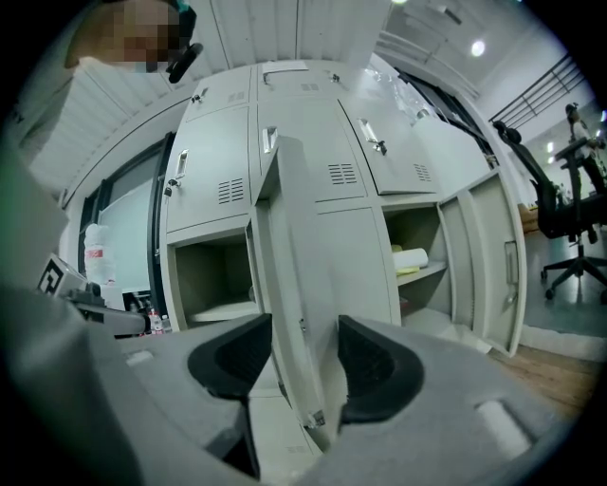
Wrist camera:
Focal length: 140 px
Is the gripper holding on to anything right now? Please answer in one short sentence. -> It doesn't appear to be gripping anything, as its jaws are apart with a metal door between them.
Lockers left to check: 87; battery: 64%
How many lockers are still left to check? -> 87 lockers
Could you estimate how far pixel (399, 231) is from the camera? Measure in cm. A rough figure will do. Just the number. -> 63
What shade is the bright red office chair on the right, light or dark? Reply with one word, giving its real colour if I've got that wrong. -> Black
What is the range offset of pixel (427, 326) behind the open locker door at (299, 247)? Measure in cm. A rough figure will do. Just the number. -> 28
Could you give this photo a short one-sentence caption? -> A gripper reaches toward a bank of pale metal lockers, some of them open, in a bright indoor room.
